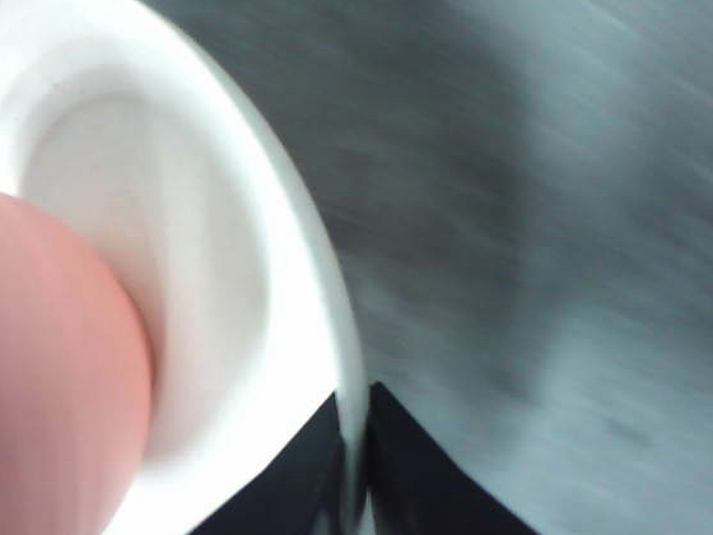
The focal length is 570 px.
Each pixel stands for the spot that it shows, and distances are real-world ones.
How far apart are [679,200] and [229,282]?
10.4cm

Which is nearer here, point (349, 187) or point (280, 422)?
point (280, 422)

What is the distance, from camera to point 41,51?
0.156m

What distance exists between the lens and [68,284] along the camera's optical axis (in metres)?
0.137

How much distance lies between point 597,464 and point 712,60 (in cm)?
9.4

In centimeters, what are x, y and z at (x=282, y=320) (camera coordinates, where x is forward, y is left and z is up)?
(13.3, 1.7, -1.2)

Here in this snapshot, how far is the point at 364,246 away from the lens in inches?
6.62

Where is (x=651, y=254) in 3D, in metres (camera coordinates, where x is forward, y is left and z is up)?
(0.128, -0.065, 0.003)

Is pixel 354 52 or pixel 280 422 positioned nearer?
pixel 280 422

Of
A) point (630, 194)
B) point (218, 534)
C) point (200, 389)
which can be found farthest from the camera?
point (200, 389)

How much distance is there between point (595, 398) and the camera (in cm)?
13.8

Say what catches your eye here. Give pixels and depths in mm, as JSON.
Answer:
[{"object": "bowl", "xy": [29, 382], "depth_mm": 115}, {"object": "plate", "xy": [259, 243], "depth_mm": 134}]

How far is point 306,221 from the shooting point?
0.126 m

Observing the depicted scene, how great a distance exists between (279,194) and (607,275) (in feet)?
0.255

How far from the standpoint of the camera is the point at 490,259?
0.484 feet

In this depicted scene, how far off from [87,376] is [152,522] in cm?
6.4

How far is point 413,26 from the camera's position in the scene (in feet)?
0.493

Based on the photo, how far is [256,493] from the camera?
0.080 m
